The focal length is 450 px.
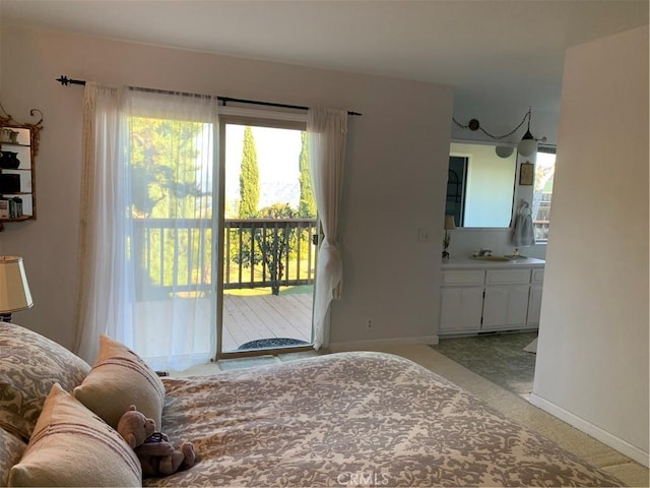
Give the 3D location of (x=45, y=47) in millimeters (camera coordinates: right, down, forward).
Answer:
(-1973, -1386, 3199)

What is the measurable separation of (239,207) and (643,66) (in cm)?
301

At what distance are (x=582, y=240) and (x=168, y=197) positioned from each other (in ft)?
9.84

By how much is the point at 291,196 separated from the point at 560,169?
2.17 m

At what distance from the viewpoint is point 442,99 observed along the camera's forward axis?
4.38 m

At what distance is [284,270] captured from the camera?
14.5ft

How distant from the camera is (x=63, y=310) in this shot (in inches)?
134

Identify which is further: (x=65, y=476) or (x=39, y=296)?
(x=39, y=296)

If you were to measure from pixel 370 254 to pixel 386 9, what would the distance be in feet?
7.42

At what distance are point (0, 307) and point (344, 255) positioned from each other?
9.04 ft

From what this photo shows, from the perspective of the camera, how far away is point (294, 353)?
4.21 metres

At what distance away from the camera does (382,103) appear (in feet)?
13.7

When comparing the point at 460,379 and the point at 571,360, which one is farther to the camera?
the point at 460,379

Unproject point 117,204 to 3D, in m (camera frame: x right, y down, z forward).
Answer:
(-1.55, -0.29, 3.38)

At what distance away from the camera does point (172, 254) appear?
11.8ft

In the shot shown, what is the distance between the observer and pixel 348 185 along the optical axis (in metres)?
4.15

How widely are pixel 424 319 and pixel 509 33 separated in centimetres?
274

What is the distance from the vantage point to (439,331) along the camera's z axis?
15.6 feet

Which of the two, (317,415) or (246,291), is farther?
(246,291)

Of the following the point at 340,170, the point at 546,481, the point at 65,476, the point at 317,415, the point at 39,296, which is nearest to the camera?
the point at 65,476

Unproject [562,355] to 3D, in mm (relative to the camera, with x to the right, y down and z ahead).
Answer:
(1661, 779, 3178)

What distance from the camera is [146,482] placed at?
1.36 m

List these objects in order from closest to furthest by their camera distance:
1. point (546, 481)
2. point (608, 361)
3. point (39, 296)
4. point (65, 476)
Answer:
point (65, 476)
point (546, 481)
point (608, 361)
point (39, 296)
